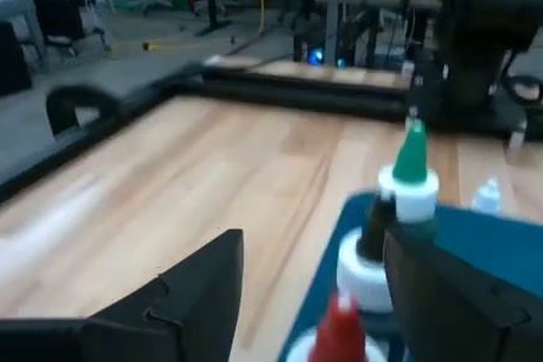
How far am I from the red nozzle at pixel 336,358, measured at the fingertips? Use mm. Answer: Approximately 29 mm.
